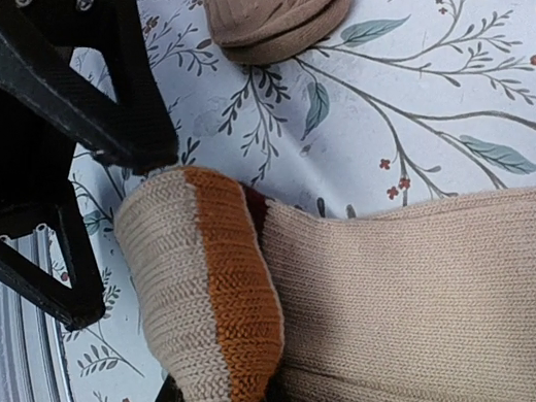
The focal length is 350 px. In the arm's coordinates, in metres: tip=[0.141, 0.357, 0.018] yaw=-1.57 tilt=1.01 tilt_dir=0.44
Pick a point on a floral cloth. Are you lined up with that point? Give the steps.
Floral cloth: pixel (417, 105)
Spot straight below the gripper: (223, 381)
Gap right in the image: about 0.071 m
Gap up in the image: about 0.082 m
Image right, in the arm's axes = (cos(yaw), sin(yaw)) = (cos(-1.57), sin(-1.57)) = (0.001, -1.000)
Image up, in the arm's axes = (-sin(yaw), cos(yaw)) = (1.000, 0.001)
Move = gap right * image right + gap up * image up = 0.071 * (0.001, -1.000) + 0.082 * (1.000, 0.001) = (0.082, -0.071) m
Target = tip + move = (0.141, 0.357) + (0.082, -0.071) = (0.223, 0.286) m
Length of the move = sqrt(0.082^2 + (-0.071)^2) = 0.108 m
Lined up (within 0.02 m)? 0.108 >= 0.02, so no
